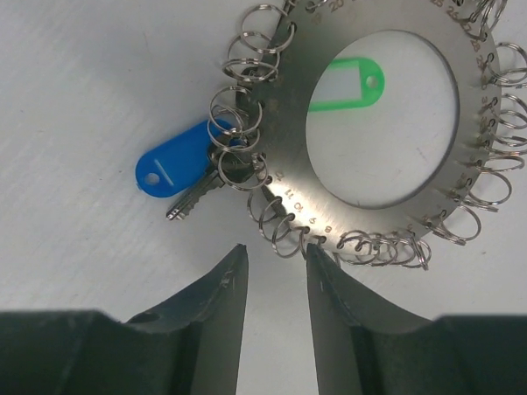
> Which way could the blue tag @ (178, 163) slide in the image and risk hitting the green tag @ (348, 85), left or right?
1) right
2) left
1) right
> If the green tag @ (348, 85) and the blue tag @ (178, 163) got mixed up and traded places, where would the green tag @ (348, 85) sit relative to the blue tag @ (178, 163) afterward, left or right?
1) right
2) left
2) left
